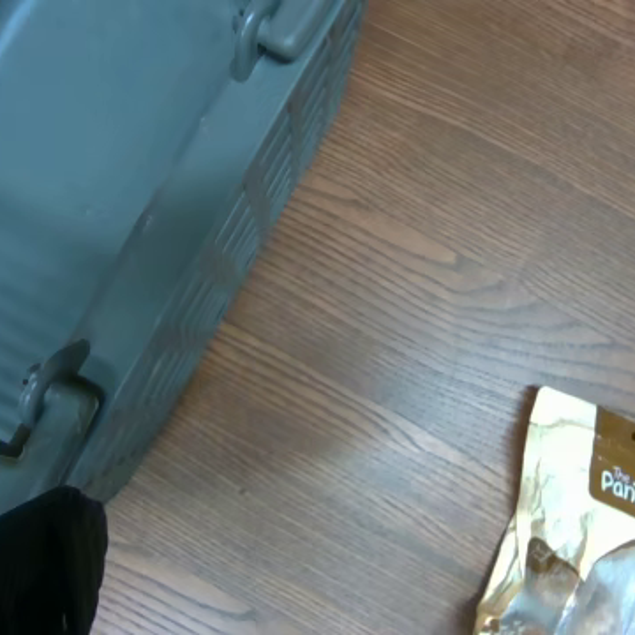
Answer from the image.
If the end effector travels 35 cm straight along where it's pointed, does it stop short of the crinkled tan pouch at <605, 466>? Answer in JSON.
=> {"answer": false}
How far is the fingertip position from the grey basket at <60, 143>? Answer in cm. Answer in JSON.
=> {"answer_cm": 40.0}
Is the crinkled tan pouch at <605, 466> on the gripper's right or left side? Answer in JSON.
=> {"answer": "right"}
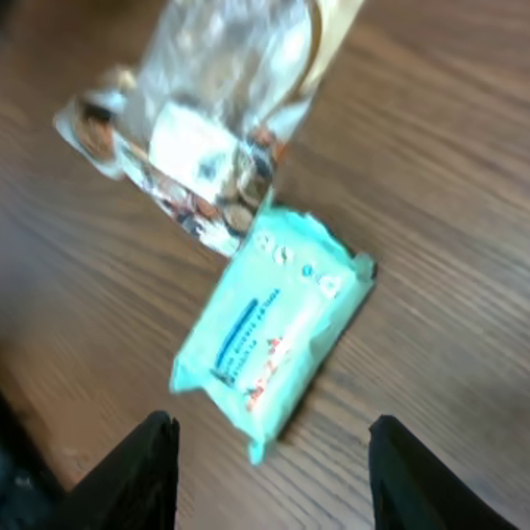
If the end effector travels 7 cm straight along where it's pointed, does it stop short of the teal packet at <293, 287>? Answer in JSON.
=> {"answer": true}
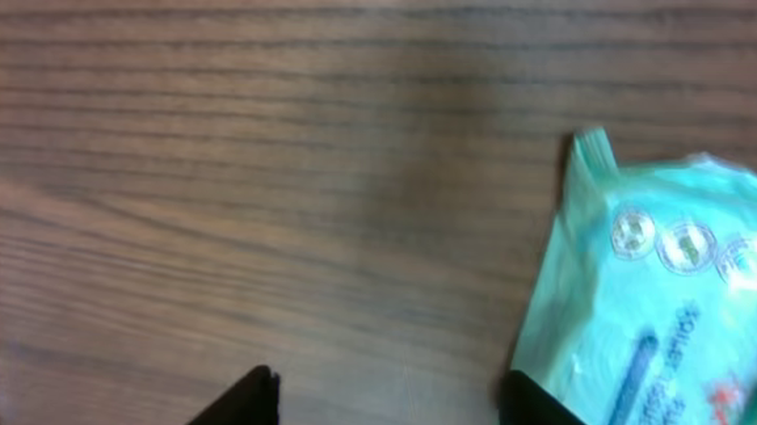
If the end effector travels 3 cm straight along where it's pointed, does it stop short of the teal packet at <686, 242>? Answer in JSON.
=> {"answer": true}
